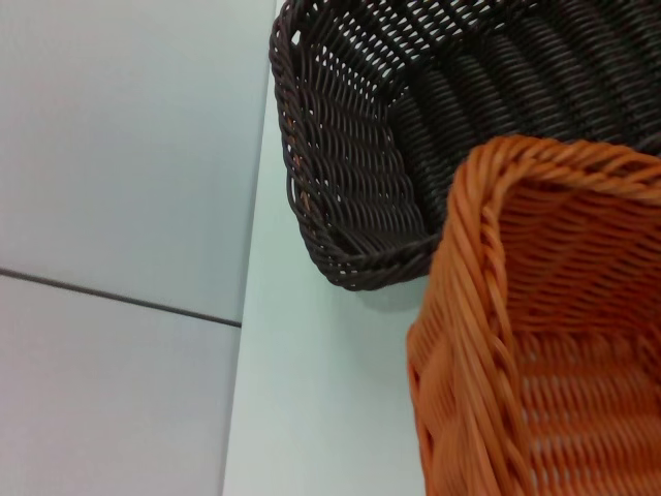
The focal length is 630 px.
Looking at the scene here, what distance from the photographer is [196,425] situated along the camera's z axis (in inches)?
17.73

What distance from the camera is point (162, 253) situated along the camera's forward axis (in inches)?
18.02

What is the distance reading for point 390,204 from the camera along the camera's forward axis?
0.39m

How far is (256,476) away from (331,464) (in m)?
0.07

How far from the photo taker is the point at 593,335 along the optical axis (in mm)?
303

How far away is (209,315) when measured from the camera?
0.48 meters

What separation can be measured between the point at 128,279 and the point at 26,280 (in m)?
0.07

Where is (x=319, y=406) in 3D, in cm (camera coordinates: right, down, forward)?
(-0.3, 10.2, 41.3)

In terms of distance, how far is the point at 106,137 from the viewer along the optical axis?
1.457 feet

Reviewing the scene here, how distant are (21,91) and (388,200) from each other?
0.24 metres

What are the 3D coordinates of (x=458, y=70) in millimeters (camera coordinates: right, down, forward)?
(89, -120, 421)

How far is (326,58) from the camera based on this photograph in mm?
421

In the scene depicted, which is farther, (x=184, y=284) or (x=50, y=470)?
(x=184, y=284)

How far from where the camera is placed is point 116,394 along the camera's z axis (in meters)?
0.41

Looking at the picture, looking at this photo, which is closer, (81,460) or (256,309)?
(81,460)

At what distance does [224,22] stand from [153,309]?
0.884 ft

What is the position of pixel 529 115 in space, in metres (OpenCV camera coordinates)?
(0.123, -0.081, 0.380)

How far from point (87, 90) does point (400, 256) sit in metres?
0.27

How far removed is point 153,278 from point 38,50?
0.17m

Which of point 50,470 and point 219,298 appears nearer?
point 50,470

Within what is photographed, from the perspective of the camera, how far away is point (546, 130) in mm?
371
